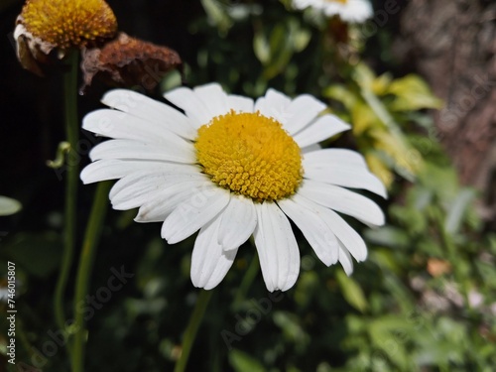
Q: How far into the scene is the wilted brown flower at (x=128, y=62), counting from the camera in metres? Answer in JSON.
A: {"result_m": 0.189}
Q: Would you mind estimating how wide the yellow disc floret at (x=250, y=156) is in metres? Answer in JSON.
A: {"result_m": 0.025}
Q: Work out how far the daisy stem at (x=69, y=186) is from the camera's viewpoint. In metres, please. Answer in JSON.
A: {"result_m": 0.200}
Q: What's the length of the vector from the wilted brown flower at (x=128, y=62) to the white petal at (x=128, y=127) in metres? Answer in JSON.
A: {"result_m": 0.014}
